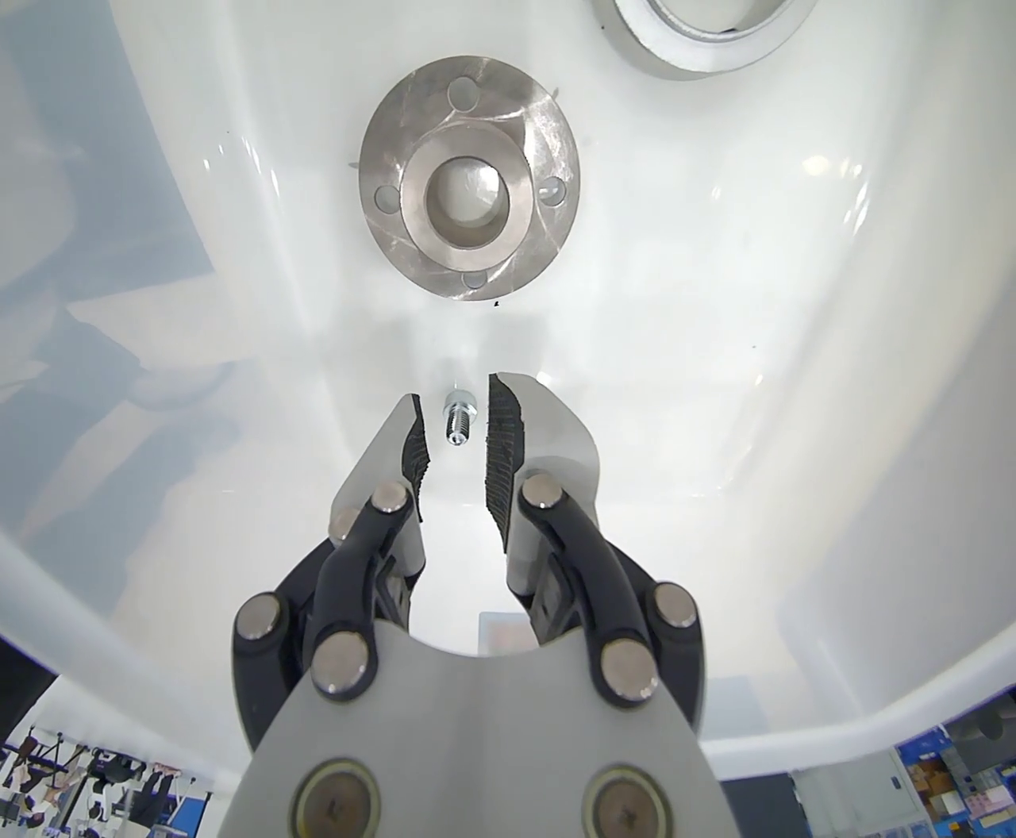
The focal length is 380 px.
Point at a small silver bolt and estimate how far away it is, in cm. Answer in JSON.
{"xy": [459, 420], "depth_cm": 13.5}
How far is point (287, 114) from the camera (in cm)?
9.2
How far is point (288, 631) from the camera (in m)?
0.066
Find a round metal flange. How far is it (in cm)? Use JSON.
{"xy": [531, 253], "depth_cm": 10.3}
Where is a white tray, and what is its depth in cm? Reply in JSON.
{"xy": [794, 395], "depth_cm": 14.3}
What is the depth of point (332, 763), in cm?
4.8
